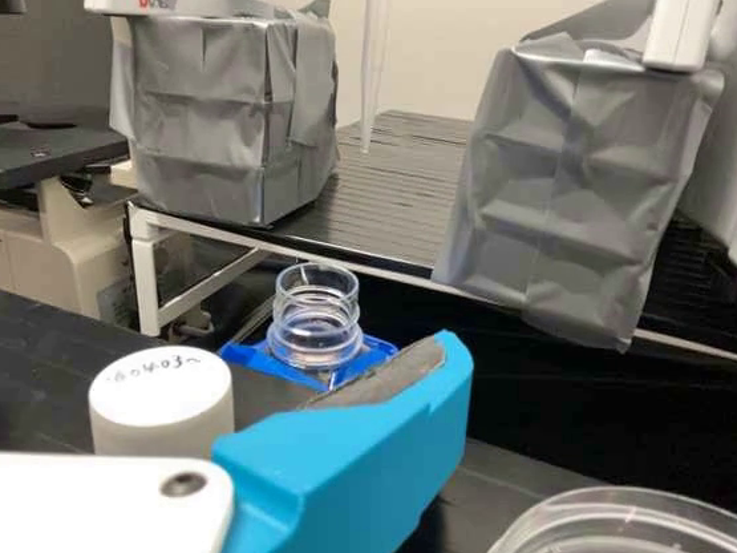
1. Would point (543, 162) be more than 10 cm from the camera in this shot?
Yes
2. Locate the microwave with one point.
No microwave in view, so I can't say.
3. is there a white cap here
Yes
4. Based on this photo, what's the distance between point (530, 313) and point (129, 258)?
Approximately 28.5 cm.
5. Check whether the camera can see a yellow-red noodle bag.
No
